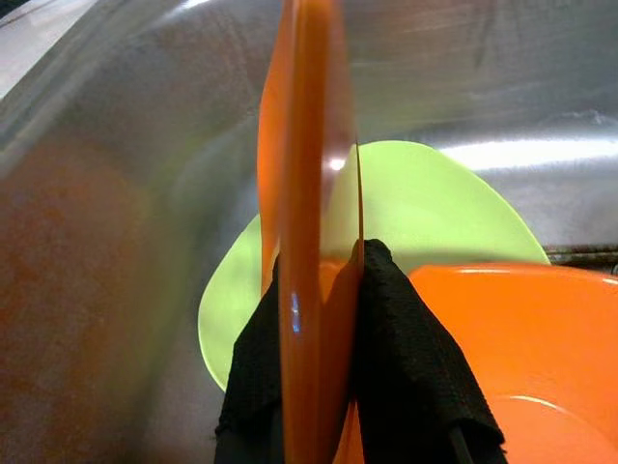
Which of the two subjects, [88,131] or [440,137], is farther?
[440,137]

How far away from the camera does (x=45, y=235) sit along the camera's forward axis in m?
0.186

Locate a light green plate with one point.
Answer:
[425,203]

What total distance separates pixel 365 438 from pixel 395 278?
28mm

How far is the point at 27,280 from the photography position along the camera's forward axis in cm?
17.6

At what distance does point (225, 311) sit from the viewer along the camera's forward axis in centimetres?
26.1

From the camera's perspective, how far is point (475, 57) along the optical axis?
0.245 meters

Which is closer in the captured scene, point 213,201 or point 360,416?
point 360,416

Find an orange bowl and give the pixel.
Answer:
(512,359)

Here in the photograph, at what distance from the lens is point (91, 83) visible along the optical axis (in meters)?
0.215

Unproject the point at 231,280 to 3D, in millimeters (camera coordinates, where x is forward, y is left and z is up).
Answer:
(273, 52, -38)

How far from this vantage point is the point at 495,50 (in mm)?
240

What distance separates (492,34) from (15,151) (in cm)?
26.9

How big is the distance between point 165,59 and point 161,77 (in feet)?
0.037

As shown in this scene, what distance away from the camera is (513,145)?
283 millimetres

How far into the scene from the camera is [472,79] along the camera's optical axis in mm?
256

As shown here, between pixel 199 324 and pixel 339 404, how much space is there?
0.704 ft

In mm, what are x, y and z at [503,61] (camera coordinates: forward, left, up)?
(245, -127, 105)
